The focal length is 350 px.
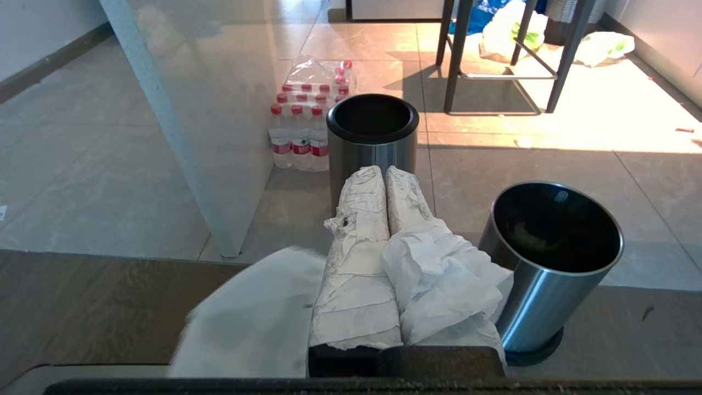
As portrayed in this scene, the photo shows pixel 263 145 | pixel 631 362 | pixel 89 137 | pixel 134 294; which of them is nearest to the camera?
pixel 631 362

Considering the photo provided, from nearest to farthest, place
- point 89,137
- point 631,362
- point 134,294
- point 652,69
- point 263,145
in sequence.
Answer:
1. point 631,362
2. point 134,294
3. point 263,145
4. point 89,137
5. point 652,69

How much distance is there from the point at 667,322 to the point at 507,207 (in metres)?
0.502

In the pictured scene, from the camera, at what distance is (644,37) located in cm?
172.9

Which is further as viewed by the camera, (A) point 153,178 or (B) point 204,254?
(A) point 153,178

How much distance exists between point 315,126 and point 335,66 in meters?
0.328

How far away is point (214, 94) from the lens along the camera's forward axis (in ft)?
2.544

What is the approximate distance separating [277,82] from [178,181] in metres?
0.464

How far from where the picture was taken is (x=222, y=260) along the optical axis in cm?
92.8

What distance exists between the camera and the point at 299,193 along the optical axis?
1.099 metres

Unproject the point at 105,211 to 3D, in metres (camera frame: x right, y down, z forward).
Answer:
(-0.752, 0.034, 1.074)

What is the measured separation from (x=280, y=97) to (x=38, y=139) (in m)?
1.038

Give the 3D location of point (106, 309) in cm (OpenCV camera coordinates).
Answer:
(-58.5, 26.0, 83.7)

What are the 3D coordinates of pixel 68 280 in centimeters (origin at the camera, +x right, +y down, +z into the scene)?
(-72.5, 20.4, 89.9)

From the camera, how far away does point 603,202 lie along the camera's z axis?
1046mm

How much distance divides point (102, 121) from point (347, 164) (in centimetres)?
123.7

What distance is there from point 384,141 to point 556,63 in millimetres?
1450

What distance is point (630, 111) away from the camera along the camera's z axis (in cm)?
140.6

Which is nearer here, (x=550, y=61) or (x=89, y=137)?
(x=89, y=137)

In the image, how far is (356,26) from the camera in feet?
7.078

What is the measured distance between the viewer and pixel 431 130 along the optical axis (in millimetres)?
1334

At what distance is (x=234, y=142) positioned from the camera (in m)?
0.886

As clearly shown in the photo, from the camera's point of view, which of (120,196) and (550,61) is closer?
(120,196)
